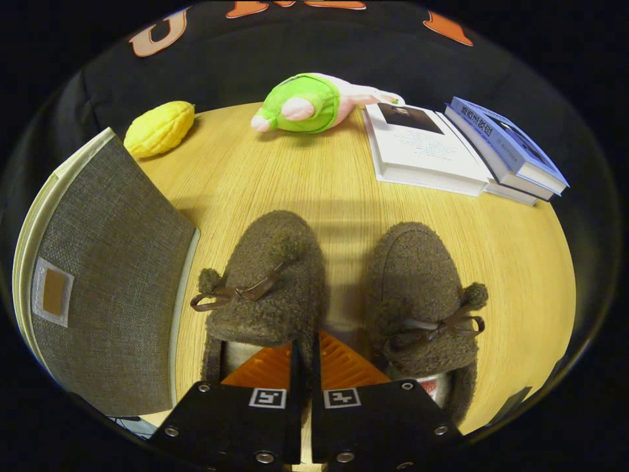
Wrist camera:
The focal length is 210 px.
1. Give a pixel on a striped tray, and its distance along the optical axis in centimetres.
striped tray not visible
